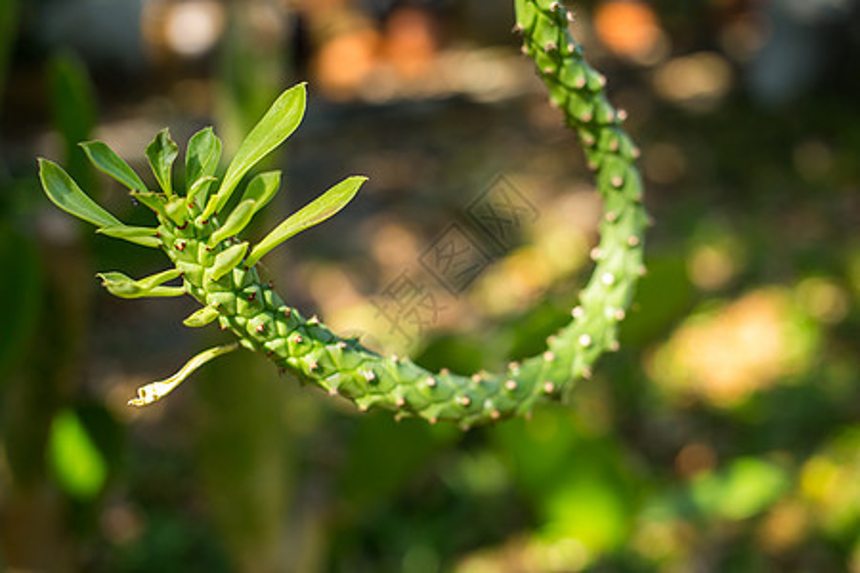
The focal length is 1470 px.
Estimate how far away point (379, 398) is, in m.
0.499
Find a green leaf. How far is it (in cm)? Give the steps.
Position in the image: (260, 142)
Opposite edges: (203, 216), (304, 88)
Span in pixels = √((304 - 203)² + (216 - 88)²) = 163 px
Actual span ≈ 4.7 cm
Distance from the camera = focal length · actual span / span in pixels = 1470 · 4.7 / 163 = 42.4 cm
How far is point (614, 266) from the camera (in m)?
0.564
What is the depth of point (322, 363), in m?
0.478
